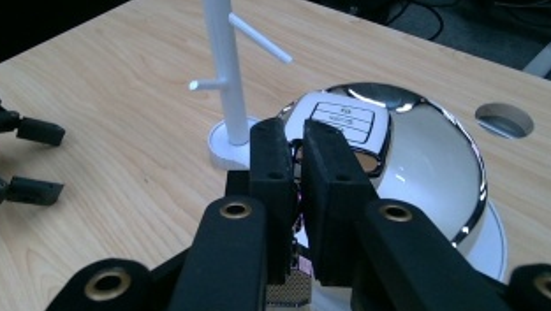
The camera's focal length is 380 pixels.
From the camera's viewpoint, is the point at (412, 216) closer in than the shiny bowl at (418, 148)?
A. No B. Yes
B
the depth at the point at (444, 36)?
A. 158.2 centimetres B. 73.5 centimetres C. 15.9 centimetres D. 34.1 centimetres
A
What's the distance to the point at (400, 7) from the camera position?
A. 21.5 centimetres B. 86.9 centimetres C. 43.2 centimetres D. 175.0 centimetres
D
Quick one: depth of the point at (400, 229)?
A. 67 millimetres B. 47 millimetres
A
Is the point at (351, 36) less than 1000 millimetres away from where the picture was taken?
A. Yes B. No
A
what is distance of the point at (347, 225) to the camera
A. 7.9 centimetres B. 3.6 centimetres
A
